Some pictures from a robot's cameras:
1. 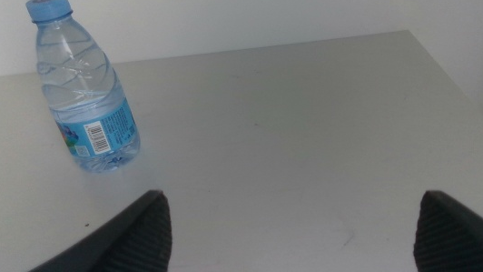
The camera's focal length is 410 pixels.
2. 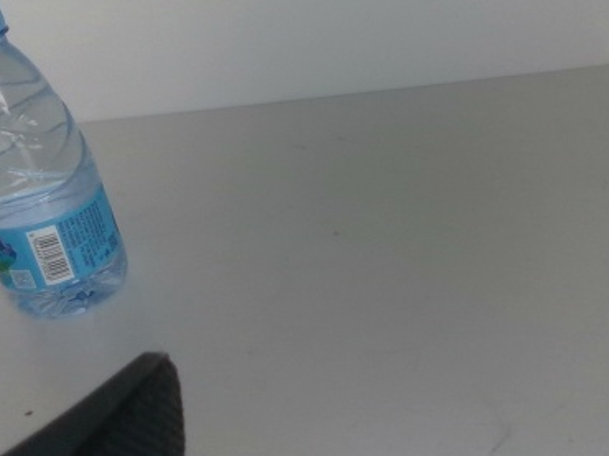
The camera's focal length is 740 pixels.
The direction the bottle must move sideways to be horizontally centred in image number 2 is right.
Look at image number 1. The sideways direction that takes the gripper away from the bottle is right.
